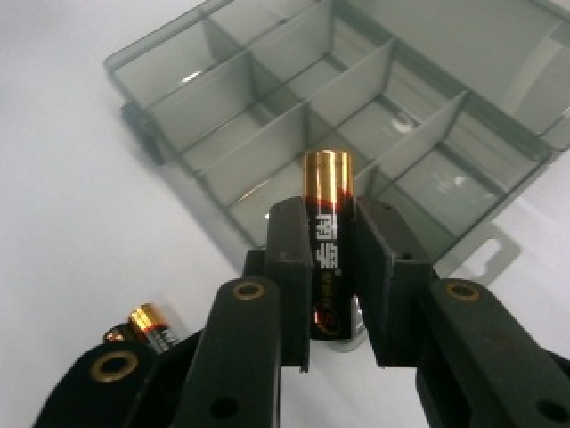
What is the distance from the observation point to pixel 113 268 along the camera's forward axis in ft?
0.69

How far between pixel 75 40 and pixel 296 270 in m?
0.30

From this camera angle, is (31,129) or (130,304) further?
(31,129)

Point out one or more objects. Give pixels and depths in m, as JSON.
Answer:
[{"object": "organizer box", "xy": [380, 134], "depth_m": 0.228}]

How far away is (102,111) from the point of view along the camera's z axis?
0.837 ft

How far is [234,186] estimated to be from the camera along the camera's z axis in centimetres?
20.4

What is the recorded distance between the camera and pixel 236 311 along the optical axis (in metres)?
0.07

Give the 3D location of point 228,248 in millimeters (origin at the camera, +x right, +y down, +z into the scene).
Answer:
(-30, 19, 208)

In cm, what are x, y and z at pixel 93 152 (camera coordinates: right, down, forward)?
(-11.9, -3.8, 24.2)

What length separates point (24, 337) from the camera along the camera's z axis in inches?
7.80

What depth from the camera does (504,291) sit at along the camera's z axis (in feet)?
0.61

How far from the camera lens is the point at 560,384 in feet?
0.16

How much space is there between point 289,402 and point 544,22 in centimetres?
28.1

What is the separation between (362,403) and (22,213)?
0.703 ft

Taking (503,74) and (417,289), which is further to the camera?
(503,74)

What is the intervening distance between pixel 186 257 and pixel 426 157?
0.474ft

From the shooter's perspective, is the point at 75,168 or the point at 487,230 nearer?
the point at 487,230

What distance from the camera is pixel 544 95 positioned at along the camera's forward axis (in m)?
0.23
